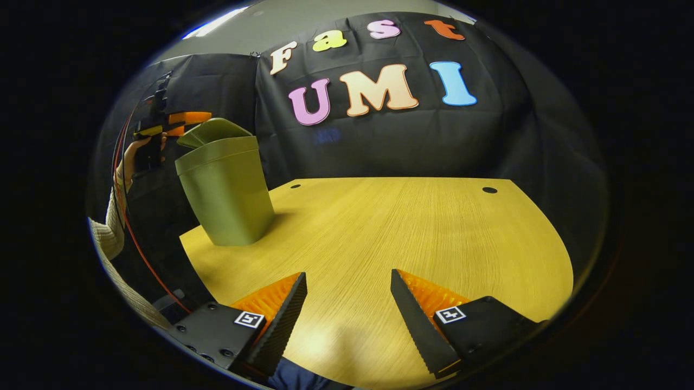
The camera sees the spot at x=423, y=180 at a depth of 26.3 inches.
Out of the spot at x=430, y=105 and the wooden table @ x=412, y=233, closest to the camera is the wooden table @ x=412, y=233.
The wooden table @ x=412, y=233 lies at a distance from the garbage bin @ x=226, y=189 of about 16.7 inches.
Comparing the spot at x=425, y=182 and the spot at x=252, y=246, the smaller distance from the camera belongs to the spot at x=252, y=246.
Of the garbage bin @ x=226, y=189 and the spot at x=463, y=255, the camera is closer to the spot at x=463, y=255.
